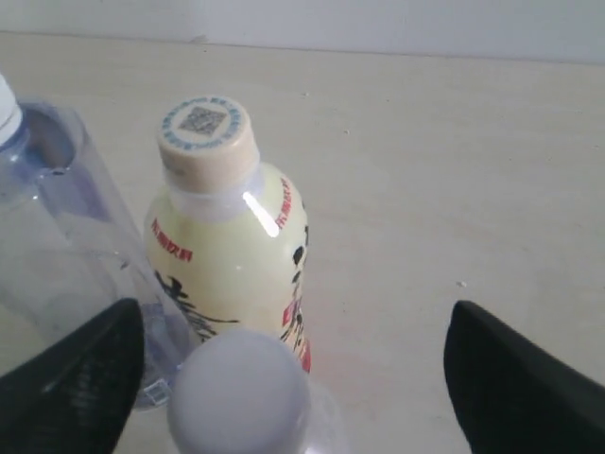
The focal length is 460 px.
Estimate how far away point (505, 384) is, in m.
0.093
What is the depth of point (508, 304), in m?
0.333
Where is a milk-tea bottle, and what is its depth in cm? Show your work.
Position in the image: (232, 256)
Edges: (145, 235), (308, 233)
Size in pixels = √((308 − 145)² + (235 − 233)²) = 163 px
Physical size ≈ 6.0 cm
Depth = focal length × physical size ÷ size in pixels = 460 × 6.0 ÷ 163 = 16.9 cm
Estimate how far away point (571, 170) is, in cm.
41.6
